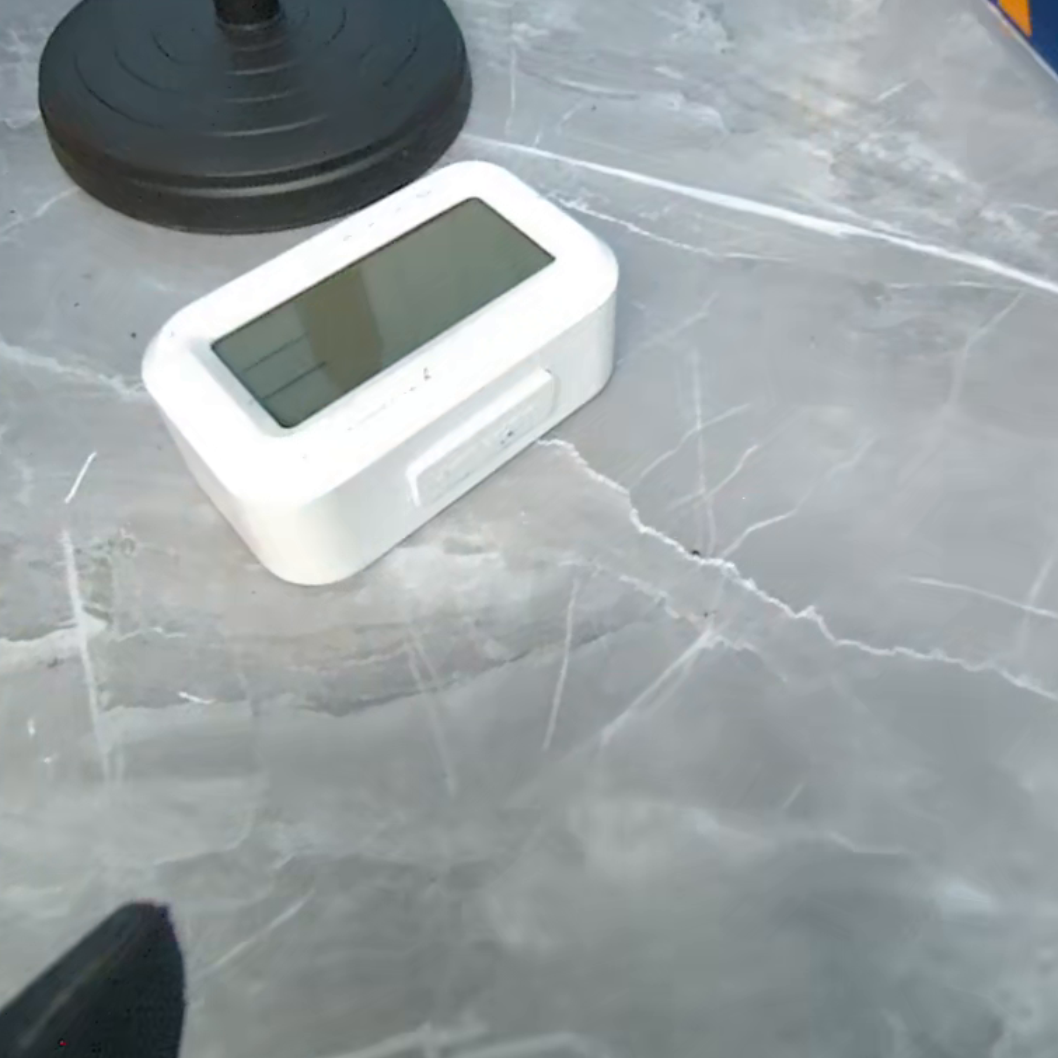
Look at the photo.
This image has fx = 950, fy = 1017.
Estimate depth: the little white display gadget. [inches]
6.9

Estimate depth: the round stand at pixel [258, 77]. [inches]
9.8

What is the maximum extent of the little white display gadget (inches)?
3.4

Planning a pinch grasp on the little white display gadget: how wide is it (inches)?
2.3

